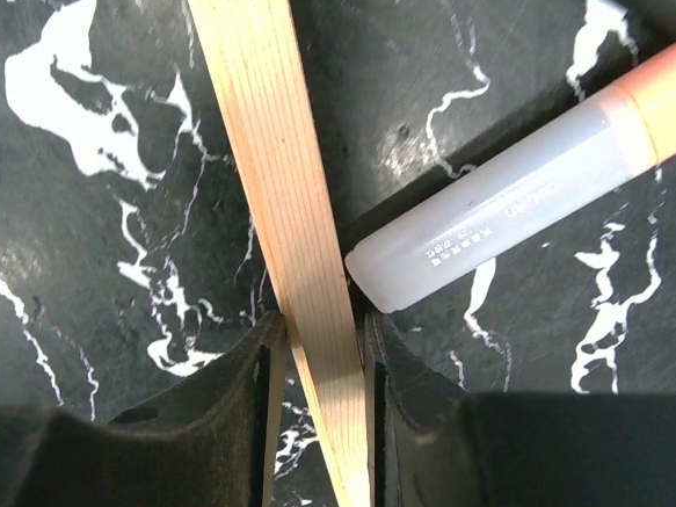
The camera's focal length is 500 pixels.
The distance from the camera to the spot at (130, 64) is 0.12 metres.
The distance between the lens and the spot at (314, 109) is 0.12 metres.
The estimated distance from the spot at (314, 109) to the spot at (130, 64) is 0.04 metres.
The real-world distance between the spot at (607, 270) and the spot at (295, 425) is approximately 0.11 metres.
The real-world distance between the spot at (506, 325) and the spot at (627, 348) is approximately 0.05 metres.
